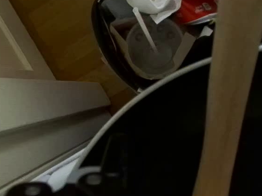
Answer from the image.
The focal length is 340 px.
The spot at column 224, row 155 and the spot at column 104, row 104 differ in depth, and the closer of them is the spot at column 224, row 155.
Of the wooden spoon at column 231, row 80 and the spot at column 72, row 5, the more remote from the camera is the spot at column 72, row 5.
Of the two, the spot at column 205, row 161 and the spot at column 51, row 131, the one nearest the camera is the spot at column 205, row 161.
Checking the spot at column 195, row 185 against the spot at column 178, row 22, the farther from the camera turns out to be the spot at column 178, row 22.
